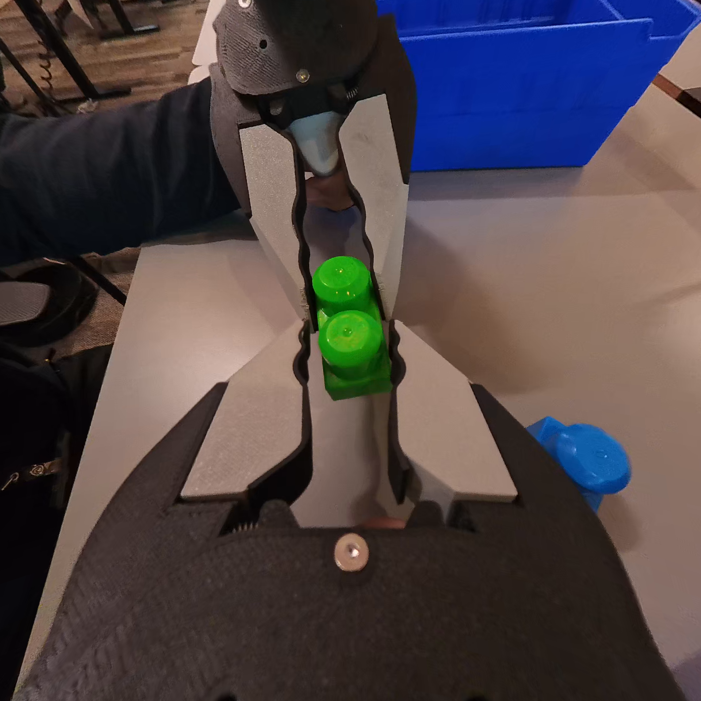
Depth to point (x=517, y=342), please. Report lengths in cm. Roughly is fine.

20

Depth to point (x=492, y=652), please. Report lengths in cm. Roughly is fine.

4

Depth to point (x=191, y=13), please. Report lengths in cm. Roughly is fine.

290

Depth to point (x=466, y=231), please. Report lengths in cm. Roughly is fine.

26

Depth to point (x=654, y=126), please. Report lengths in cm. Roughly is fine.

31

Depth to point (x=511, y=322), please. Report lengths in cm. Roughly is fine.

21

